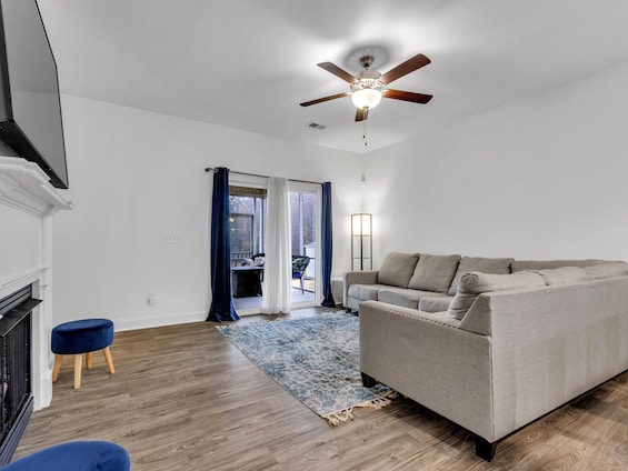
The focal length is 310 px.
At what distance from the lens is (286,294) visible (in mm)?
4938

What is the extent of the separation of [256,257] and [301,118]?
2509mm

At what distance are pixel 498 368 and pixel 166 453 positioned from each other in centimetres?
176

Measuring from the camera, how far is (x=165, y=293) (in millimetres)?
4110

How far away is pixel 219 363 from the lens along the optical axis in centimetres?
286

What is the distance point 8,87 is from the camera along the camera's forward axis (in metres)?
1.17

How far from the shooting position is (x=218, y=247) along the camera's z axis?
172 inches

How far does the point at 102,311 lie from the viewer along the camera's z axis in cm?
370

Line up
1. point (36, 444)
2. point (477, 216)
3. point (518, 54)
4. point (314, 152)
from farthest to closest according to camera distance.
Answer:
point (314, 152) > point (477, 216) > point (518, 54) > point (36, 444)

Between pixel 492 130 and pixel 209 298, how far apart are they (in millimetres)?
4393

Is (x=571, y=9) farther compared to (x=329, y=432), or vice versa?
(x=571, y=9)

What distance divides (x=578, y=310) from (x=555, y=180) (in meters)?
2.14

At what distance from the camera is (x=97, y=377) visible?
2.54 meters

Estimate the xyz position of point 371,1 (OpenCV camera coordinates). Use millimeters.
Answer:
(399, -1639, 2226)

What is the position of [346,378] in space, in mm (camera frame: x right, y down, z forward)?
(252, 1145, 2539)

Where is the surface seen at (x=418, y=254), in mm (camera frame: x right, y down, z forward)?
(1528, 287, 4714)

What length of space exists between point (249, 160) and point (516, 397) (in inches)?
167

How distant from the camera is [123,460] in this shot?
98 cm

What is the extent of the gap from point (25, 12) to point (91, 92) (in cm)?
238

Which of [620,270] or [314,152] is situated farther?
[314,152]

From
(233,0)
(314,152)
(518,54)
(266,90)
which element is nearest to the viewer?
(233,0)

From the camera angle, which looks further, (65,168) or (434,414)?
(65,168)

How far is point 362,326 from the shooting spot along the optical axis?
7.77 ft
